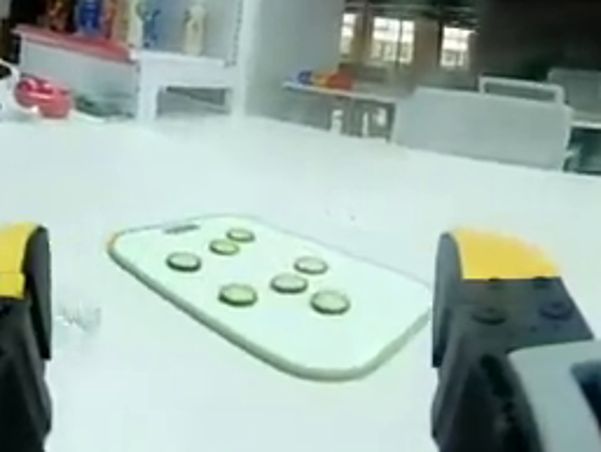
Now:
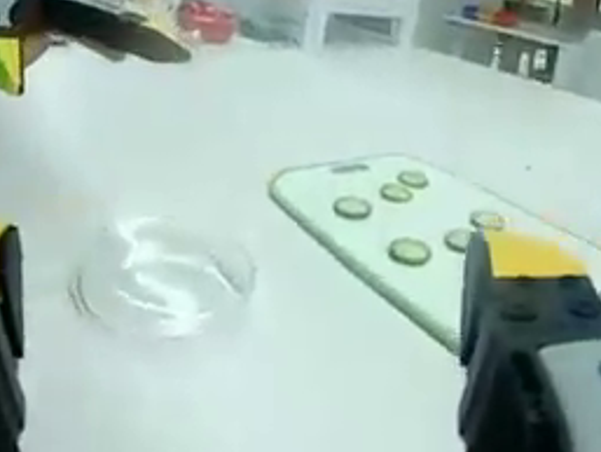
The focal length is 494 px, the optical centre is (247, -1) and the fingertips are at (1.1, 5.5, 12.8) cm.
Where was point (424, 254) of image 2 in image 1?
[251, 296]
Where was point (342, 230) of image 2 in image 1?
[175, 280]
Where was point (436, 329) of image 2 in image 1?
[268, 356]
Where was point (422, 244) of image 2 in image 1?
[248, 288]
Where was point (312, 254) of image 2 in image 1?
[149, 301]
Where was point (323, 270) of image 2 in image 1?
[162, 314]
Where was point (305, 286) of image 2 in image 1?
[147, 329]
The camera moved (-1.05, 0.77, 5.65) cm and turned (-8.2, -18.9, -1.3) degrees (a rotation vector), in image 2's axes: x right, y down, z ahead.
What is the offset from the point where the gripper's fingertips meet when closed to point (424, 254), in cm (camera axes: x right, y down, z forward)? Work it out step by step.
Same point in image 1: (251, 296)
Lens distortion: too large to triangulate
Estimated depth ≈ 30.4 cm
Right of the camera ≈ 12.7 cm
Down from the camera ≈ 18.3 cm
Offset = (right, down, depth) - fingertips = (12.7, 18.3, 30.4) - (1.1, 5.5, 12.8) = (11.6, 12.8, 17.6) cm
Would closing now pinch that exact spot? no
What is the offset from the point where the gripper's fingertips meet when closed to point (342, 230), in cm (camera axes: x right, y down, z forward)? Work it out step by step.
Same point in image 1: (175, 280)
Lens distortion: too large to triangulate
Estimated depth ≈ 34.1 cm
Right of the camera ≈ 7.2 cm
Down from the camera ≈ 17.6 cm
Offset = (right, down, depth) - fingertips = (7.2, 17.6, 34.1) - (1.1, 5.5, 12.8) = (6.1, 12.1, 21.3) cm
Would closing now pinch that exact spot? no
